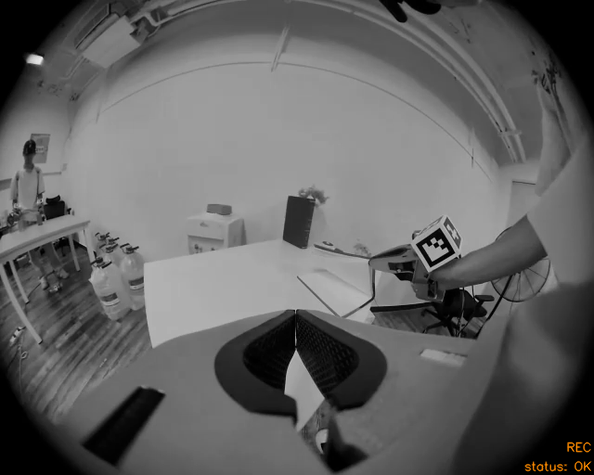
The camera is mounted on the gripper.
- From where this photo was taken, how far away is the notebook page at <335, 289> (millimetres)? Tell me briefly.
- Close to 432 millimetres.
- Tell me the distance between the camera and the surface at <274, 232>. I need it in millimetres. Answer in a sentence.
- It's about 1070 millimetres away.
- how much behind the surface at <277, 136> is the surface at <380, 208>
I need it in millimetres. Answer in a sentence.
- It's 174 millimetres deeper.
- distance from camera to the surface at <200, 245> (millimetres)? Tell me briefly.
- Looks like 764 millimetres.
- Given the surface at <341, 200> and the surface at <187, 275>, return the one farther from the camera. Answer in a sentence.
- The surface at <341, 200> is the farther one.
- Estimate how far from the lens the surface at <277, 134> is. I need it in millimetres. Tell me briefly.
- Looks like 878 millimetres.
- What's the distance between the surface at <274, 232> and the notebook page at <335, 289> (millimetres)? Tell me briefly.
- About 735 millimetres apart.
